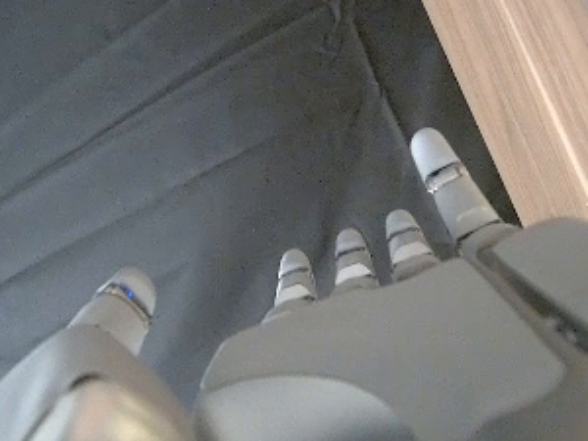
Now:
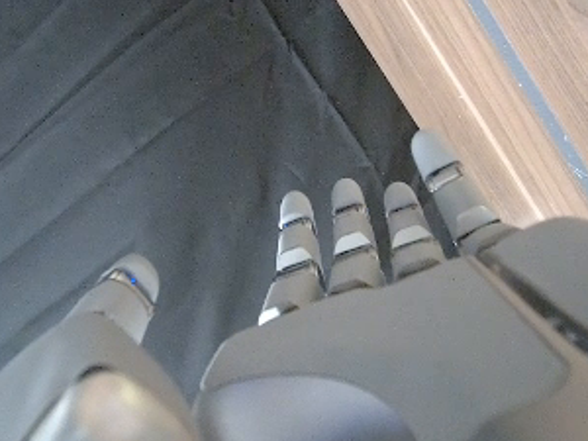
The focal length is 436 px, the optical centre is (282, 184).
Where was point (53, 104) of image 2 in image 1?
[128, 110]
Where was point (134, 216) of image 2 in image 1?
[185, 240]
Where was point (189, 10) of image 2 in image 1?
[280, 37]
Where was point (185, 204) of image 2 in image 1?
[239, 240]
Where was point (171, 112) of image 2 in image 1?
[242, 140]
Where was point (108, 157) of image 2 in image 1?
[171, 174]
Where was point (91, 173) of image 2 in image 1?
[150, 187]
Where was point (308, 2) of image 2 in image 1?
[411, 49]
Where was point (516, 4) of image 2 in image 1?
out of view
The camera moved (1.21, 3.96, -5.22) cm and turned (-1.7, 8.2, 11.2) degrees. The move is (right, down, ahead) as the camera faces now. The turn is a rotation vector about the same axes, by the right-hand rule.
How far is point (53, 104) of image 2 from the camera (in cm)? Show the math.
Match in image 1: (128, 110)
Lens distortion: small, but non-square pixels can throw off triangulation
Depth by eye: about 55.5 cm
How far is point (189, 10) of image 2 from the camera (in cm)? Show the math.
Match in image 1: (280, 37)
Lens distortion: small, but non-square pixels can throw off triangulation
Depth by eye: about 56.7 cm
